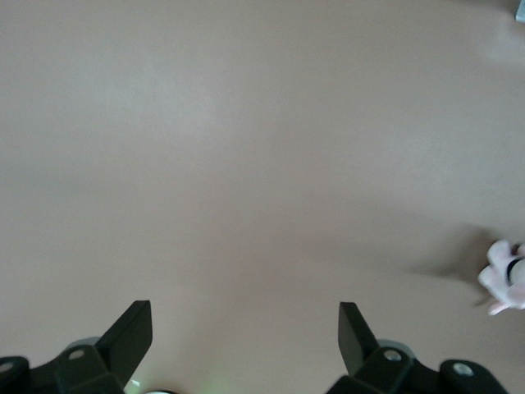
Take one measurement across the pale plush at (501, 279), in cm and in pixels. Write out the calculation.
Physical size ≈ 14.1 cm
Edge pixels: (501, 240), (501, 311)
Size in the image = 311 - 240 = 71 px
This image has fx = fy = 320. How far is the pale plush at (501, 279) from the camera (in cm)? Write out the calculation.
Distance = focal length · physical size / size in the image = 320 · 14.1 / 71 = 63.5 cm
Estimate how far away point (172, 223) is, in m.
0.638
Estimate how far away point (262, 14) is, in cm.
56.8
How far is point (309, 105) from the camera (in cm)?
59.4
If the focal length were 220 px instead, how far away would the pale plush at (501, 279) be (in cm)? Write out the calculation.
Distance = focal length · physical size / size in the image = 220 · 14.1 / 71 = 43.7 cm
